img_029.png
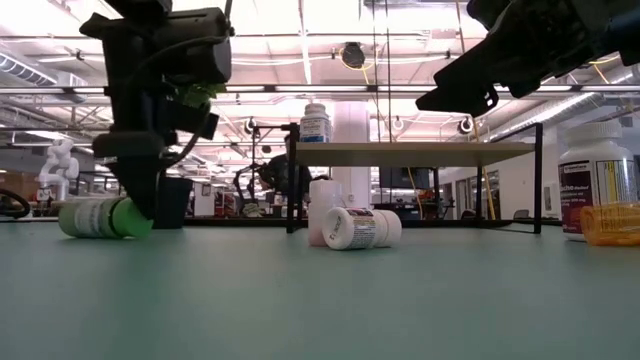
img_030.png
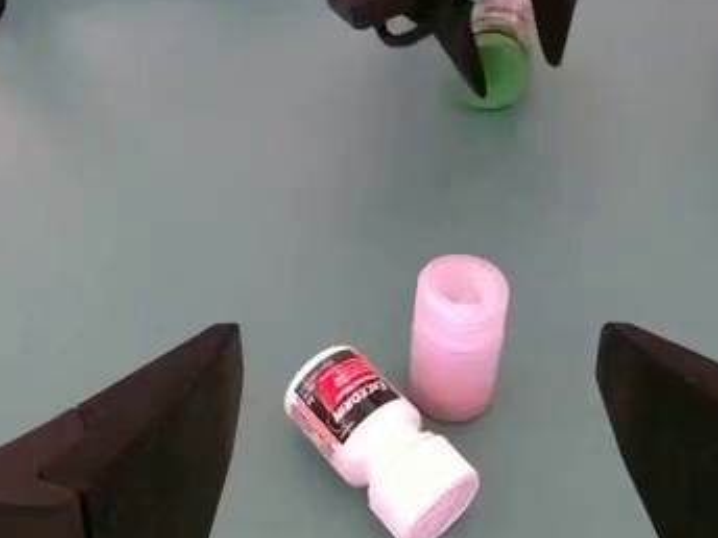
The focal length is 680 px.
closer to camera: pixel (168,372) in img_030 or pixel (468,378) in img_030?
Pixel (168,372) in img_030 sits closer.
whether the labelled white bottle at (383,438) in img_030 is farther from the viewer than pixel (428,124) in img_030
No
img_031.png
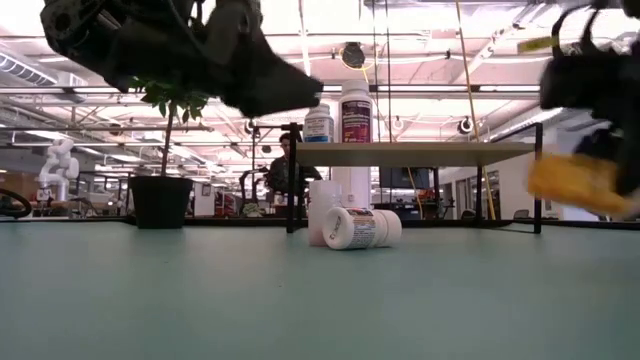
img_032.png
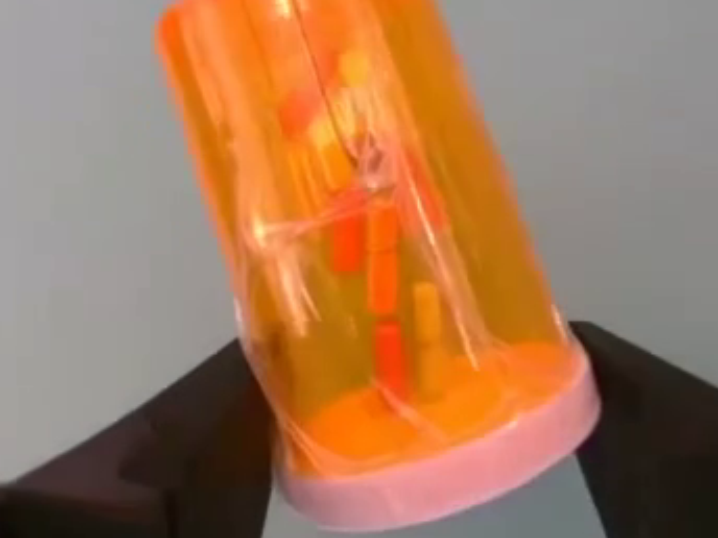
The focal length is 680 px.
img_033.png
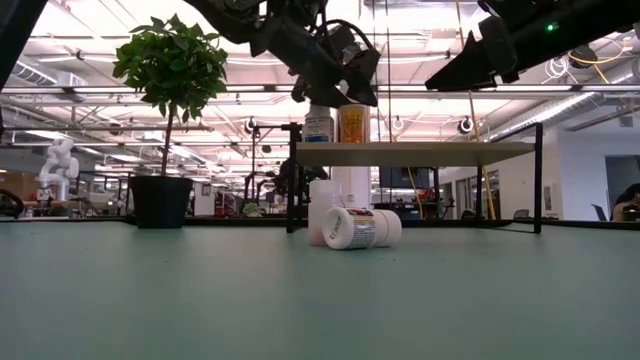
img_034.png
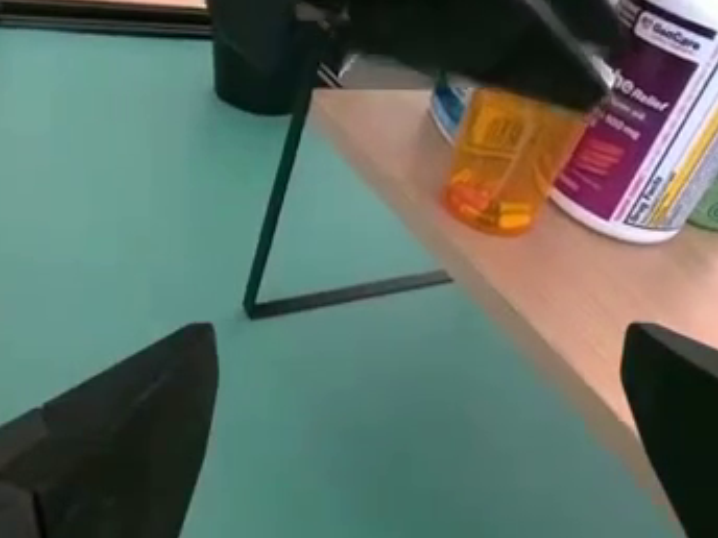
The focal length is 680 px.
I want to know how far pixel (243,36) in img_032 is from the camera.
I'd say 84 millimetres.
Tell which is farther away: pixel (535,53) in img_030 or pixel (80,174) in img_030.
I'd go with pixel (535,53) in img_030.
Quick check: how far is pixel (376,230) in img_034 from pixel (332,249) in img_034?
I get 46 millimetres.
